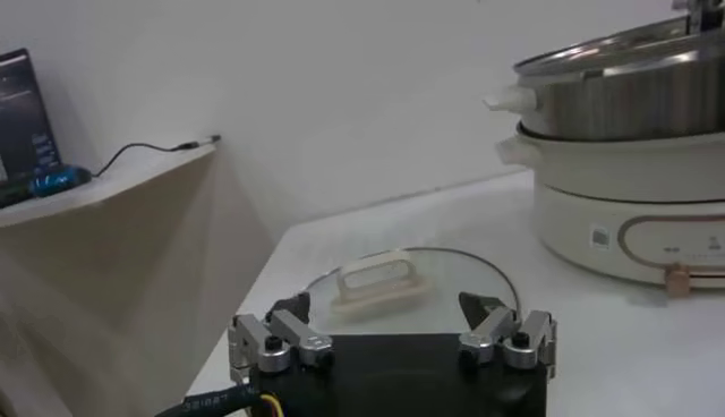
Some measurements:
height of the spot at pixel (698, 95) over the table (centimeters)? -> 17.6 centimeters
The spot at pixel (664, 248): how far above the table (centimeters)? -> 4.9 centimeters
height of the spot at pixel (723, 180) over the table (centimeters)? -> 10.8 centimeters
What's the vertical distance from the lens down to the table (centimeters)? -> 24.5 centimeters
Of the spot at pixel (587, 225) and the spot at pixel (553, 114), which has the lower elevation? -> The spot at pixel (587, 225)
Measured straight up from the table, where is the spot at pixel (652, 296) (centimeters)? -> 0.0 centimeters
